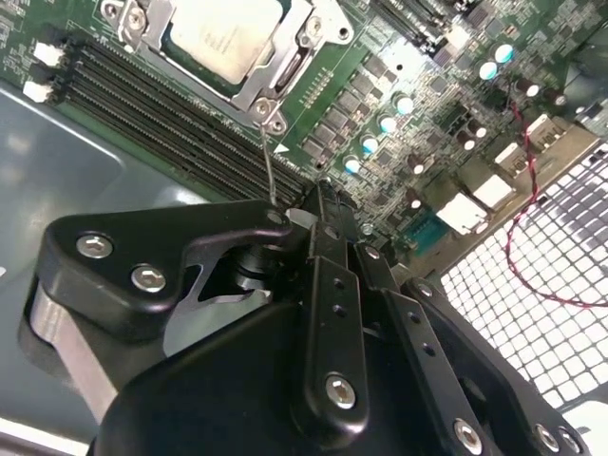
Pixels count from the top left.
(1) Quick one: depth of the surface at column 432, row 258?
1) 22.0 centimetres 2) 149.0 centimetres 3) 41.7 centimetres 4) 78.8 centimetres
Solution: 1
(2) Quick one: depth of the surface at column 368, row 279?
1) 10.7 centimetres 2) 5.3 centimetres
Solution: 1
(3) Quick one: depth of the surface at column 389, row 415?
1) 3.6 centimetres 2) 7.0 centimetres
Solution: 2
